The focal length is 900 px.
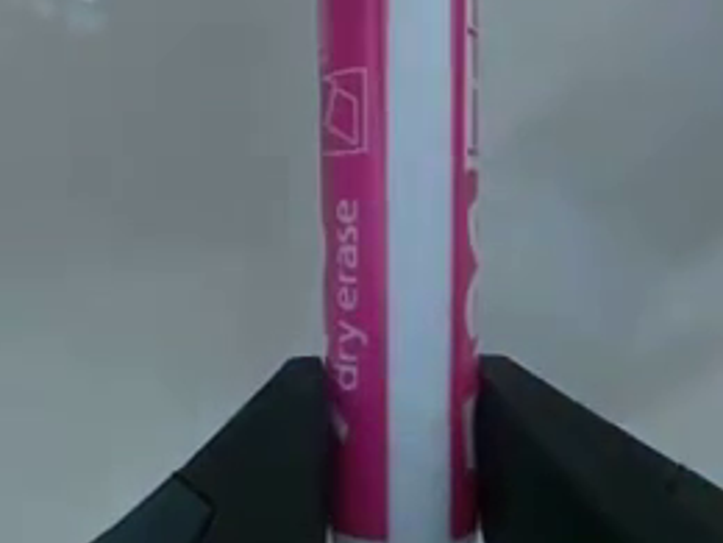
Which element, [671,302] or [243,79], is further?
[671,302]

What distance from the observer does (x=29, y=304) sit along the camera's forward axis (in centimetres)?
15.0

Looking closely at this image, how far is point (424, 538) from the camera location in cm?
9.2

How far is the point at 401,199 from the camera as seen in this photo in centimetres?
8.9

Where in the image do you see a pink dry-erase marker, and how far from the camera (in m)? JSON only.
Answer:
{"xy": [396, 229], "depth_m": 0.089}

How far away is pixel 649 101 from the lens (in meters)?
0.159

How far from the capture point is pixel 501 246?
163 mm

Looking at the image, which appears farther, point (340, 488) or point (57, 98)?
point (57, 98)

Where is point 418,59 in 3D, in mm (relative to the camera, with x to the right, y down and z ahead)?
(5, -21, 88)

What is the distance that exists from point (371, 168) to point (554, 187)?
0.264 feet

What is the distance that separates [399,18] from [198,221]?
7.2 cm

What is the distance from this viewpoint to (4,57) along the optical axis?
136mm

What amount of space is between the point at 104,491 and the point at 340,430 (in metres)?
0.087

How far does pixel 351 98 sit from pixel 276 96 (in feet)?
0.195

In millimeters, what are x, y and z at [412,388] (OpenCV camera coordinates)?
(5, 11, 90)

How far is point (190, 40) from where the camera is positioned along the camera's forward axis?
0.140 m

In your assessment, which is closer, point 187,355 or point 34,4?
point 34,4

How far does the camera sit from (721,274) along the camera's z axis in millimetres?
174
